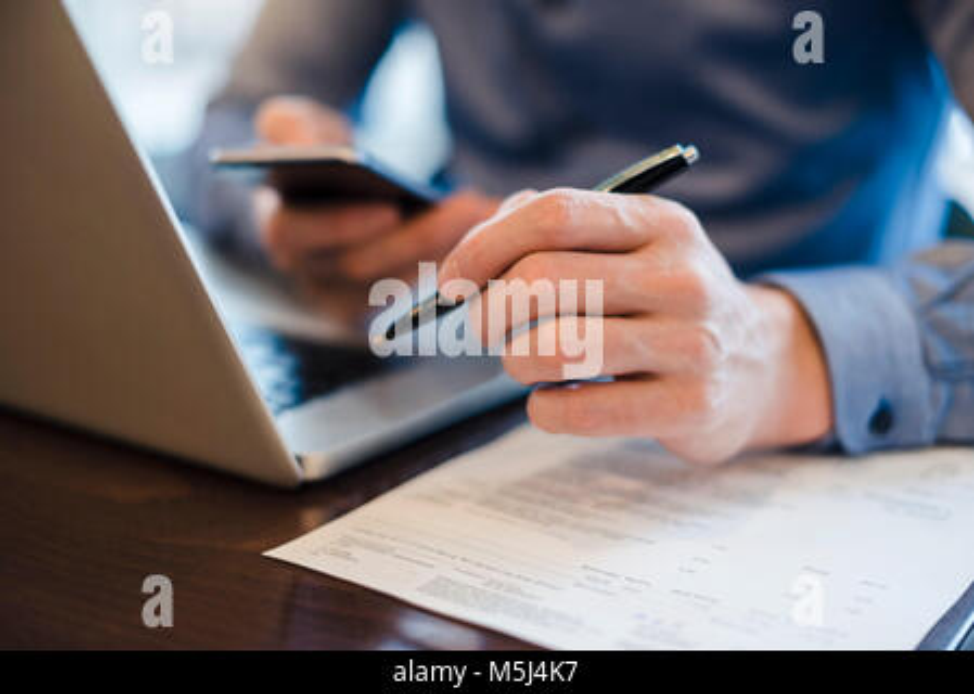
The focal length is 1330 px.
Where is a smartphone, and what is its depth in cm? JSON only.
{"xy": [326, 176], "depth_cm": 66.2}
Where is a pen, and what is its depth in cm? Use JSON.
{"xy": [617, 183], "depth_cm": 52.2}
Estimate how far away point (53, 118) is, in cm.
49.5
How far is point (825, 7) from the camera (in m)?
0.74
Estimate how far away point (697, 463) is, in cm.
56.7
